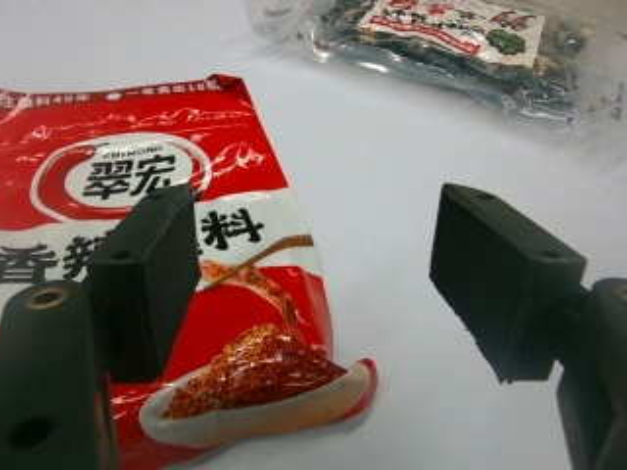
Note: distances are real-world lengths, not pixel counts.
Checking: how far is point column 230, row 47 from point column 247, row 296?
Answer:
22.9 centimetres.
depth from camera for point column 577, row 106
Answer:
26.5 centimetres.
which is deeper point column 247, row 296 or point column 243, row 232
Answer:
Point column 243, row 232.
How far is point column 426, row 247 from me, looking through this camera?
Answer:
19.9 centimetres.
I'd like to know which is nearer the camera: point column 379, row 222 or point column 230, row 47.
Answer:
Point column 379, row 222.
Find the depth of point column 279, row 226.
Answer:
19.2 centimetres.
